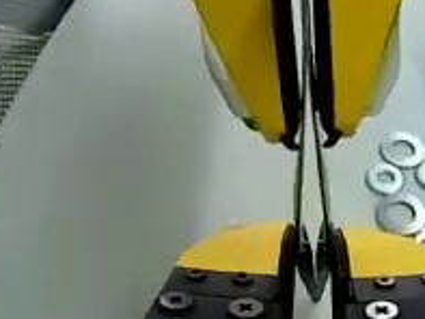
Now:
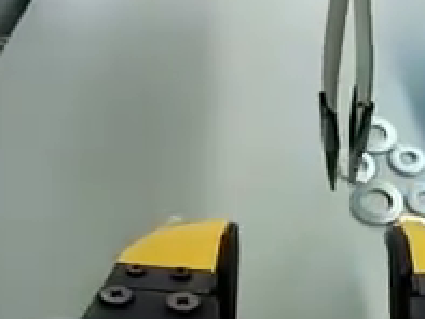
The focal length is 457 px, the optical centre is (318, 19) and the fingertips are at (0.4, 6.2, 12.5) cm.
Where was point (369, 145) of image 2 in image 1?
[396, 159]
